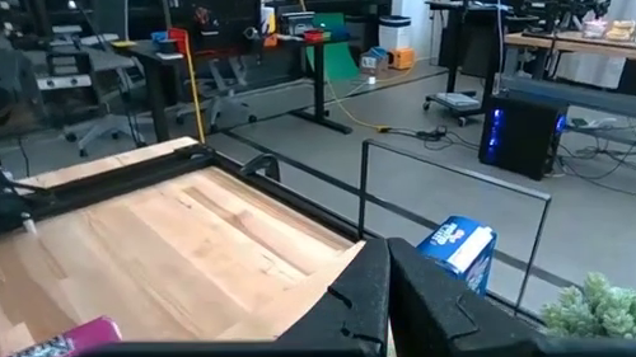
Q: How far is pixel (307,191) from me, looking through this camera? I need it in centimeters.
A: 273.2 cm
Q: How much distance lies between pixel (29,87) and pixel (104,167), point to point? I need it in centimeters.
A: 47.5 cm
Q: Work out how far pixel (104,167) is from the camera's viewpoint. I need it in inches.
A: 32.7 in
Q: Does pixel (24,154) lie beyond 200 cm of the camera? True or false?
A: True
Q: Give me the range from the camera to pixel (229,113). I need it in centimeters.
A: 407.8 cm
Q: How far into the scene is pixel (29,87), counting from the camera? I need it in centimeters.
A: 38.5 cm
